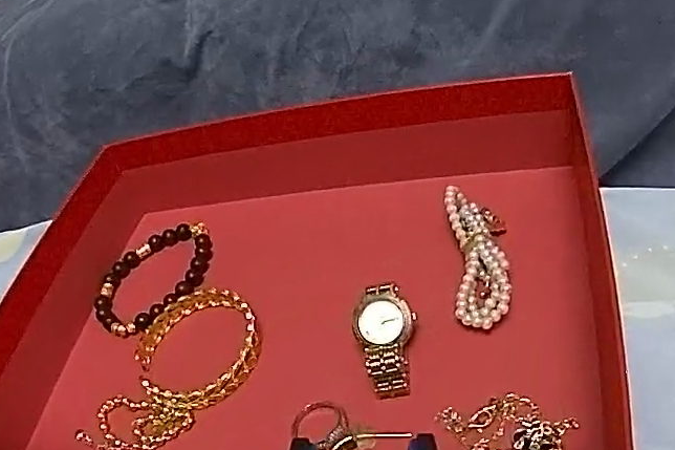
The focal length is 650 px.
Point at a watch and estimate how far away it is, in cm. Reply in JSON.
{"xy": [386, 323], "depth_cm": 23.2}
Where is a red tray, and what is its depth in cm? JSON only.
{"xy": [321, 200], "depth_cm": 31.2}
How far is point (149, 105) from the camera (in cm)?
78.5
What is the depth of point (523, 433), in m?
0.199
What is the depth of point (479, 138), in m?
0.284
